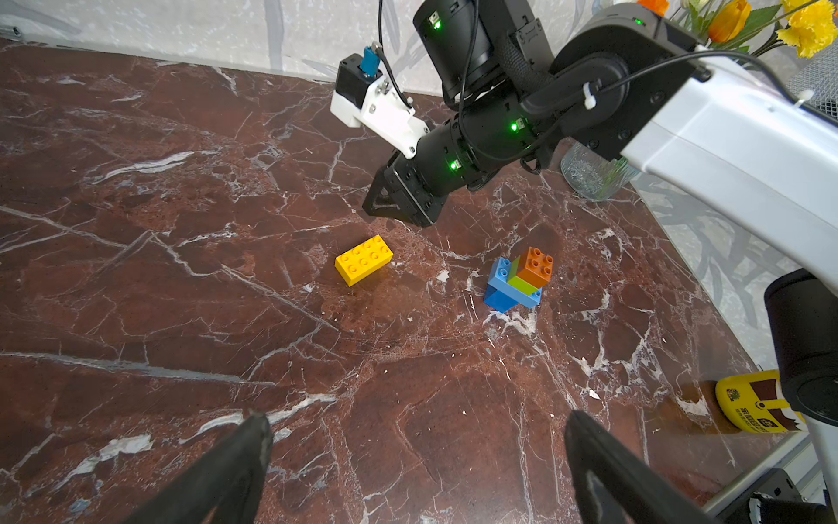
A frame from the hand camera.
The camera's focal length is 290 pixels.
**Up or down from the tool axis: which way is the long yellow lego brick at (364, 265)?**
down

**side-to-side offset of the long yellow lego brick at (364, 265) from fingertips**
left by 63 mm

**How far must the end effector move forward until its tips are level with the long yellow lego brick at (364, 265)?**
about 248 mm

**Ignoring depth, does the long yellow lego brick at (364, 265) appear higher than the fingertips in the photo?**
yes

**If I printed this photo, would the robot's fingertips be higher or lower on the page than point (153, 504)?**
higher

